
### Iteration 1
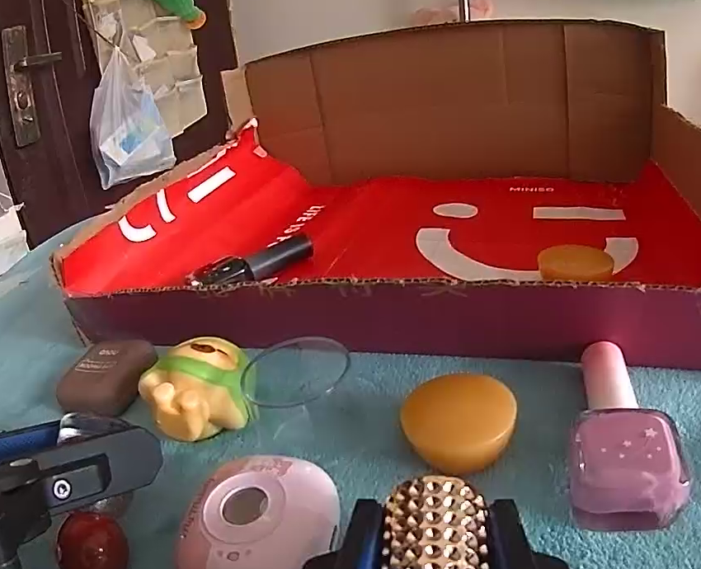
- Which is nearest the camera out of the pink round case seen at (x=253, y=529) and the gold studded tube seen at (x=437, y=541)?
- The gold studded tube
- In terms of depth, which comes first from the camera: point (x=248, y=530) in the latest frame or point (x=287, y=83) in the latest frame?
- Point (x=248, y=530) in the latest frame
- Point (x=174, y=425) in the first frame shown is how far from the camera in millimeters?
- 174 mm

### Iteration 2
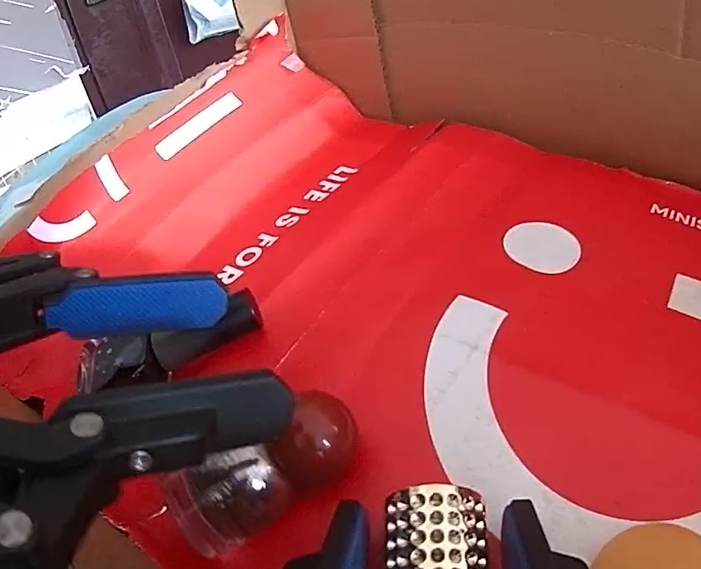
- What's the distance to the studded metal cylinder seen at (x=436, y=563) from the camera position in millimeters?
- 96 mm
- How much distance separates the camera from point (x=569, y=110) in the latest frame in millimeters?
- 227 mm
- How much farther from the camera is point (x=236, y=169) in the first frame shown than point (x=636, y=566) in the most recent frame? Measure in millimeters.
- 351 mm

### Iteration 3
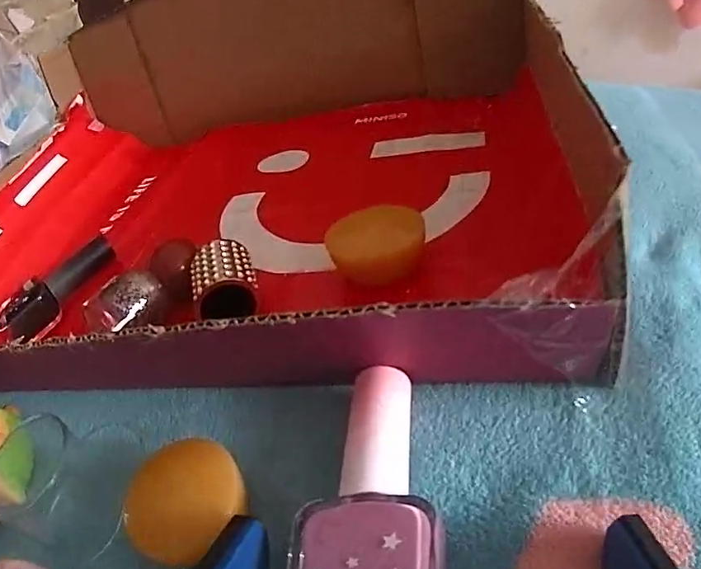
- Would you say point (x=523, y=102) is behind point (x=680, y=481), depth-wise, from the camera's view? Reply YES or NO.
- YES

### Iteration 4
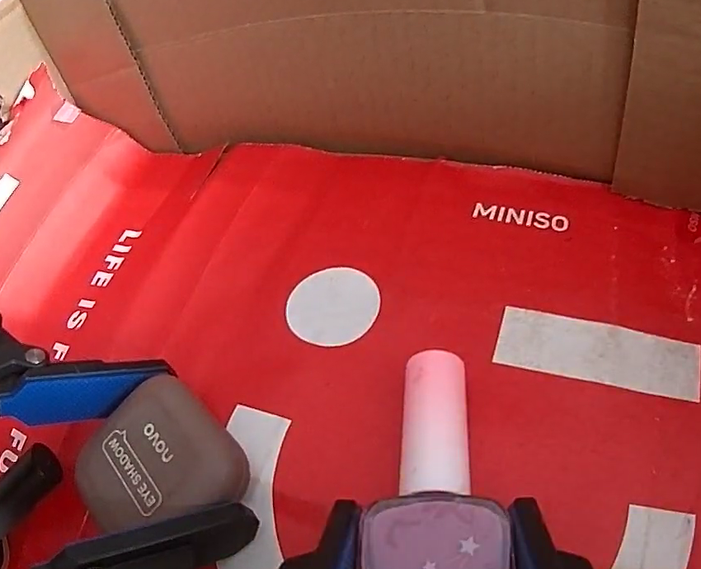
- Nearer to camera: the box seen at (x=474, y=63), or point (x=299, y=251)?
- The box seen at (x=474, y=63)
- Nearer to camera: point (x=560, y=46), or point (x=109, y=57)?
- Point (x=560, y=46)
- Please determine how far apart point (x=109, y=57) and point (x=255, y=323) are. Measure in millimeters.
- 166 mm

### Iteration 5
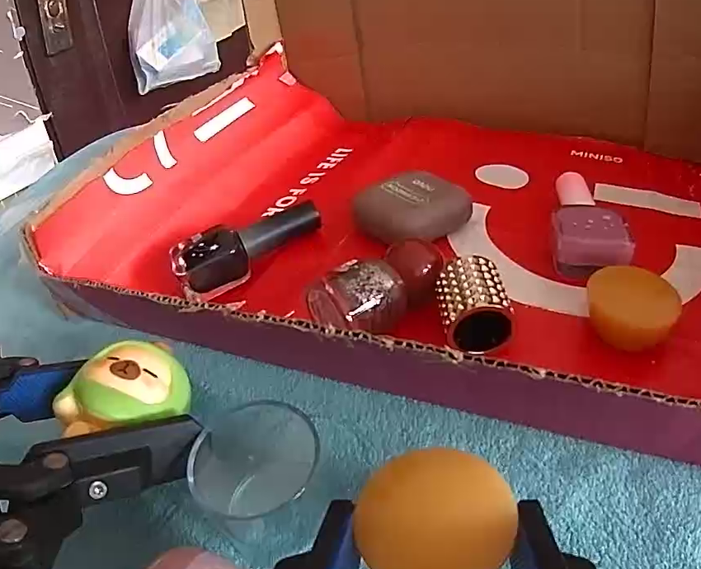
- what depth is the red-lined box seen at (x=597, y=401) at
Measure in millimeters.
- 114 mm

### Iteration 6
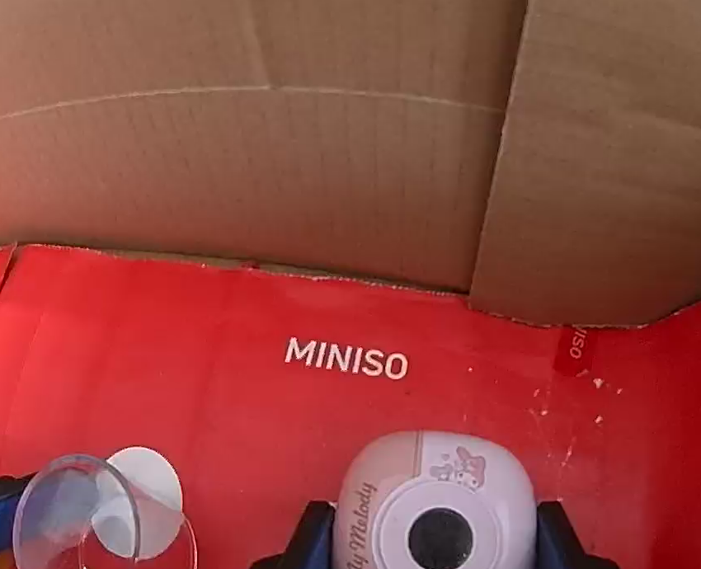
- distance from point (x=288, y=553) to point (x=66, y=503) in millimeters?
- 55 mm
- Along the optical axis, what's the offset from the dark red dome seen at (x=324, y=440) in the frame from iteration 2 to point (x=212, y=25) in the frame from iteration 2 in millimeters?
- 717 mm
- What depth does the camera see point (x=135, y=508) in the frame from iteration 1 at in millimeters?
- 161 mm
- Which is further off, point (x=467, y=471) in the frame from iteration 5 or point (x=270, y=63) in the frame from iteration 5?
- Point (x=270, y=63) in the frame from iteration 5
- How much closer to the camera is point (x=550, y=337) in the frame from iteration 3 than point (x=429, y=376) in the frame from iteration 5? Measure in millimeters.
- 30 mm
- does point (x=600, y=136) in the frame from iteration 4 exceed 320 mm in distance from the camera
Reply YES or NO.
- NO
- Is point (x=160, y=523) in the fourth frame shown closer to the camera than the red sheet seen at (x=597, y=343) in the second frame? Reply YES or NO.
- YES
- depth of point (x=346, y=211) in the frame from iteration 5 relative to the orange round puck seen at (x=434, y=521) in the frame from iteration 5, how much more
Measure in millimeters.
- 177 mm
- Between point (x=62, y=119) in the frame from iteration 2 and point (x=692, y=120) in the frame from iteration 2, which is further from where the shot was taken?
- Point (x=62, y=119) in the frame from iteration 2
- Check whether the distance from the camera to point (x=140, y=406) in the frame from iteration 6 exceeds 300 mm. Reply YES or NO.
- NO
